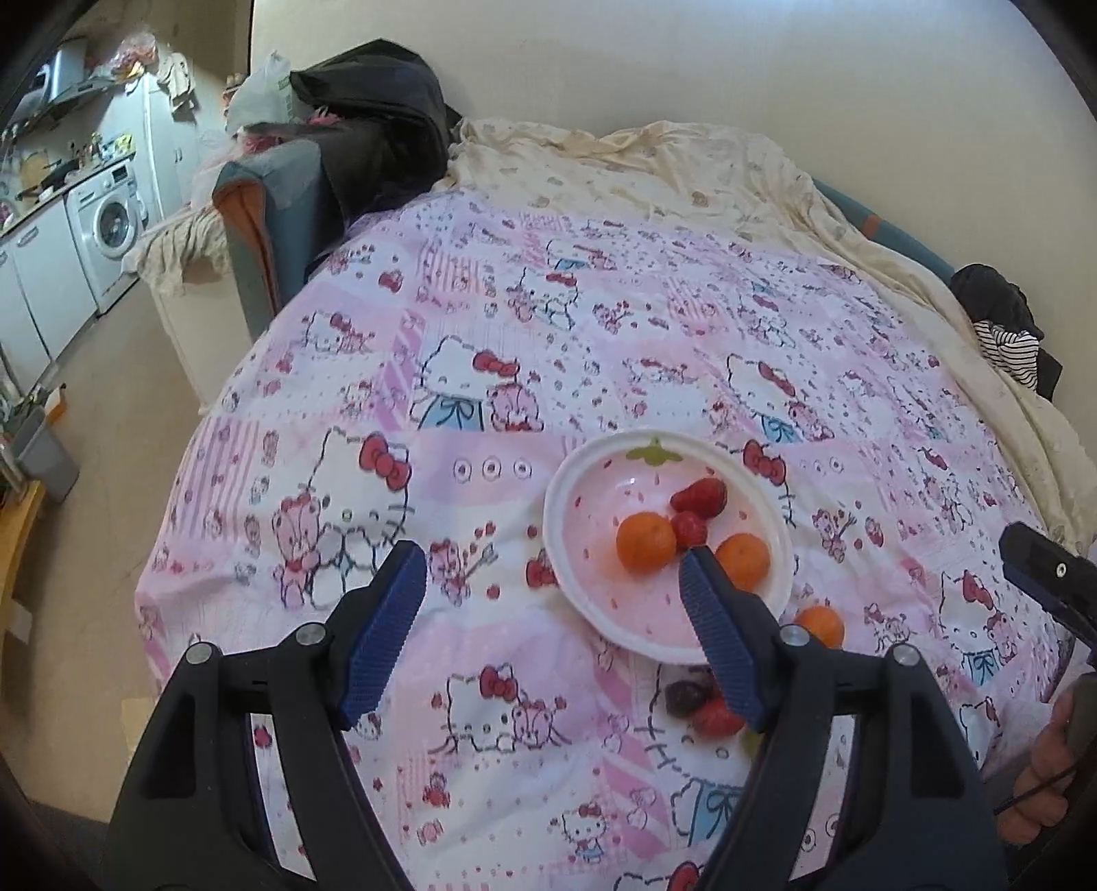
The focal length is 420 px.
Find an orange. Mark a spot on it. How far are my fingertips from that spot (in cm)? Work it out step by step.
Where the fingertips would meet: pixel (550, 550), depth: about 13.1 cm
Orange: pixel (645, 539), depth: about 27.1 cm
Forward = object depth - fingertip depth = 27.1 - 13.1 = 14.0 cm
Right of the fingertips: about 6.3 cm
Down from the fingertips: about 3.2 cm
Total distance = sqrt(forward^2 + right^2 + down^2) = sqrt(14.0^2 + 6.3^2 + 3.2^2) = 15.7 cm
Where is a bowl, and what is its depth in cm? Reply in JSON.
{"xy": [611, 478], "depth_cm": 33.5}
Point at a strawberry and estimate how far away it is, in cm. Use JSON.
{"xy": [706, 496], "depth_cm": 31.3}
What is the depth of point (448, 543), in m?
0.279
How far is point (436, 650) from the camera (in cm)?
21.3
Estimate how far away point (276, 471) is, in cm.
26.0
